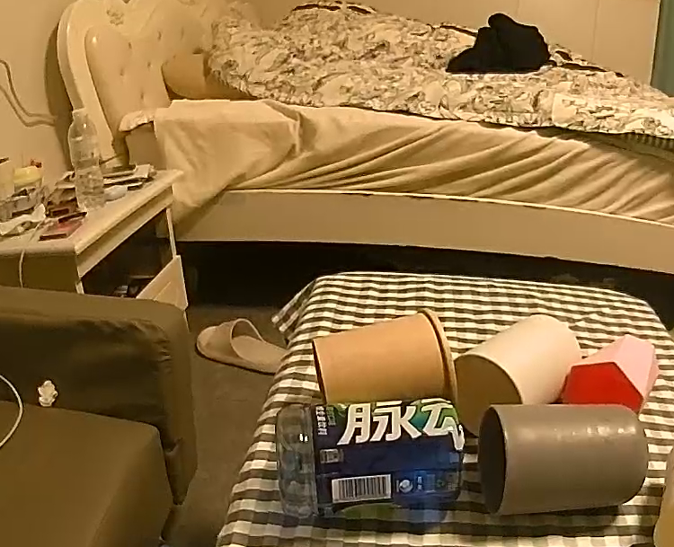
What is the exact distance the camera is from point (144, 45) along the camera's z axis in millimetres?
1534

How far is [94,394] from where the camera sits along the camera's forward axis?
0.748m

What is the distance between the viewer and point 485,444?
329 millimetres

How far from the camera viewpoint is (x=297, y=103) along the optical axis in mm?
1477

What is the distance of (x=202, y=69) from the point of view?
5.401ft

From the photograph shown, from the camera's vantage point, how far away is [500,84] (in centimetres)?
137.6

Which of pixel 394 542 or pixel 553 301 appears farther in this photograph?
pixel 553 301

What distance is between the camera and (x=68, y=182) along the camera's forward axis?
1214 mm

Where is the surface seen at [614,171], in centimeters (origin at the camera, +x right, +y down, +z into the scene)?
(67.3, -28.4, 124.5)

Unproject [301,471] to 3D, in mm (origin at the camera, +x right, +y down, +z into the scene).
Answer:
(-21, 110, 297)

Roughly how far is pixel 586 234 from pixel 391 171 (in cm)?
51.0

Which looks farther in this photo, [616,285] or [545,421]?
[616,285]

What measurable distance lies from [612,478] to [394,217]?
1.103 meters

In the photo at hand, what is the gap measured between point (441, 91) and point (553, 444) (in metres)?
1.240

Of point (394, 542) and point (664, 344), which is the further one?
point (664, 344)

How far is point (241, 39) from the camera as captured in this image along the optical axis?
1.597 meters

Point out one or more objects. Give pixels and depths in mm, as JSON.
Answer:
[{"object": "brown paper cup", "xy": [380, 357], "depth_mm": 366}, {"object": "bed", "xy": [463, 156], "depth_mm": 1302}, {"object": "blue-labelled plastic bottle", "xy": [368, 460], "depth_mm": 298}, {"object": "white cup", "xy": [521, 357], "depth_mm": 371}, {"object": "grey cup", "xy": [565, 455], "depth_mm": 289}, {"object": "nightstand", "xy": [75, 236], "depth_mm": 946}]

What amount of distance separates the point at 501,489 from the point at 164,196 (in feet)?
3.827
